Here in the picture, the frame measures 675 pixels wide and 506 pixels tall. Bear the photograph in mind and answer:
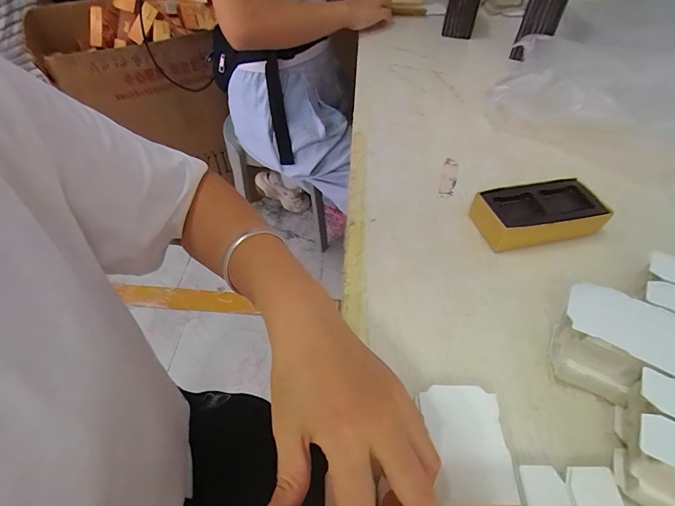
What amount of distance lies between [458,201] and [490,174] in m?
0.061

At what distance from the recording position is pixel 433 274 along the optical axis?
337 mm

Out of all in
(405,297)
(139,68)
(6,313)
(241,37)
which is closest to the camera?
(6,313)

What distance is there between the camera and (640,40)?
503 mm

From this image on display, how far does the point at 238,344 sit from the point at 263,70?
726 mm

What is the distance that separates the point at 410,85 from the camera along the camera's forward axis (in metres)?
0.573

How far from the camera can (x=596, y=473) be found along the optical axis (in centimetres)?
22.5

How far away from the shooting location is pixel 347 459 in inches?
6.88

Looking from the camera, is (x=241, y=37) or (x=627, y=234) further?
(x=241, y=37)

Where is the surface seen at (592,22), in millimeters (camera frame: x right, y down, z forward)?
(460, -415, 665)

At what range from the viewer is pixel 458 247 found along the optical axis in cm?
35.8

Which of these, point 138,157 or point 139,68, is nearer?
point 138,157

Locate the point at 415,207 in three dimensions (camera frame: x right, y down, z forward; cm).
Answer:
(8.4, -4.8, 39.4)

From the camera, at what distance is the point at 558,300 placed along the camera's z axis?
31.3cm

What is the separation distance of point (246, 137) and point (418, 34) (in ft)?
1.431

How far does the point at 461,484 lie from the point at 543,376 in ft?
0.347

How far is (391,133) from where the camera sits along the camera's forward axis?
0.491m

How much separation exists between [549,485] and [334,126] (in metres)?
0.763

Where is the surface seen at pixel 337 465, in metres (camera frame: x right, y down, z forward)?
(0.000, 0.101, 0.176)

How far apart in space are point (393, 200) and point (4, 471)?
35.4cm

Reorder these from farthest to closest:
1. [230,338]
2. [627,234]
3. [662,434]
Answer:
1. [230,338]
2. [627,234]
3. [662,434]

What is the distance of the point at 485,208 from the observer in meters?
0.352
